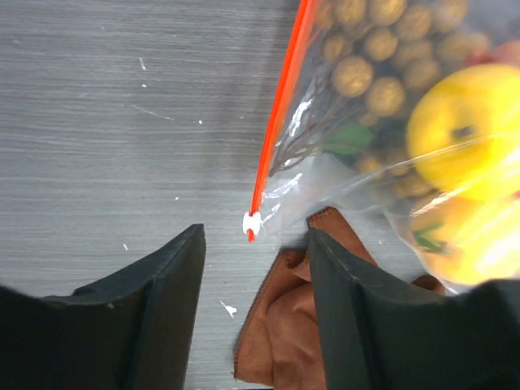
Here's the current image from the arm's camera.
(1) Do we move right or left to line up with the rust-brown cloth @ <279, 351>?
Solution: right
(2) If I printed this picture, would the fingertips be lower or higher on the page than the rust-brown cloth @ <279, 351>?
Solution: higher
